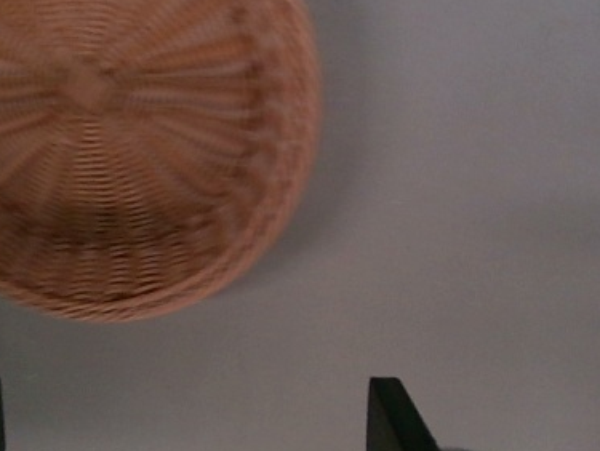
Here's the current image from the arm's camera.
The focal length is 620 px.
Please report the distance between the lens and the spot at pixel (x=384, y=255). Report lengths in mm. 432mm.
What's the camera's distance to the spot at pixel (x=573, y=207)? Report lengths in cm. That's 41.2cm.
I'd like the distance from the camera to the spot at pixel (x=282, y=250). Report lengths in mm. About 436mm from the camera.
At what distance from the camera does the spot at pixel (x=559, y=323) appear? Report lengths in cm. Estimated at 44.3cm.
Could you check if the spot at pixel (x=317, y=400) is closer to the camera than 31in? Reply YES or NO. YES
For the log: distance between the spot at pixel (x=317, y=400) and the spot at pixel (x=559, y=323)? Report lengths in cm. It's about 17.8cm.
